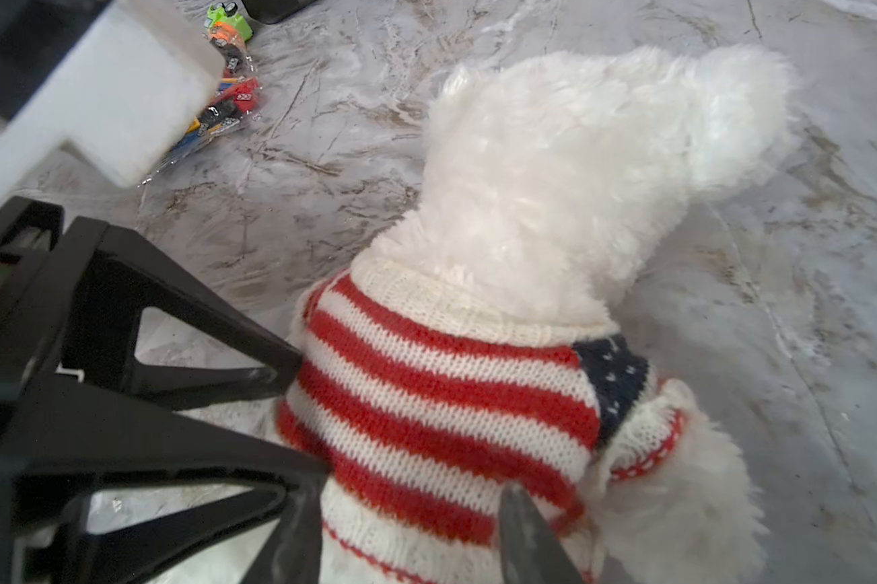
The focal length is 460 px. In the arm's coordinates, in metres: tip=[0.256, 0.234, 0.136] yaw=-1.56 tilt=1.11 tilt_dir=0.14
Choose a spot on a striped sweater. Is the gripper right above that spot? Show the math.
Striped sweater: pixel (439, 410)
Going straight down, the gripper lands at: (441, 530)
Gap right in the image ≈ 0.002 m
Gap up in the image ≈ 0.028 m
Image right, in the arm's axes = (cos(yaw), sin(yaw)) = (cos(-1.56), sin(-1.56)) = (0.011, -1.000)
Image up, in the arm's axes = (-sin(yaw), cos(yaw)) = (1.000, 0.011)
Move = gap right × image right + gap up × image up = 0.002 × (0.011, -1.000) + 0.028 × (1.000, 0.011) = (0.028, -0.002) m
Goal = tip + move = (0.256, 0.234) + (0.028, -0.002) = (0.284, 0.232) m
Length of the move = √(0.028² + (-0.002)²) = 0.028 m
Lined up (within 0.02 m)? 0.028 ≥ 0.02, so no
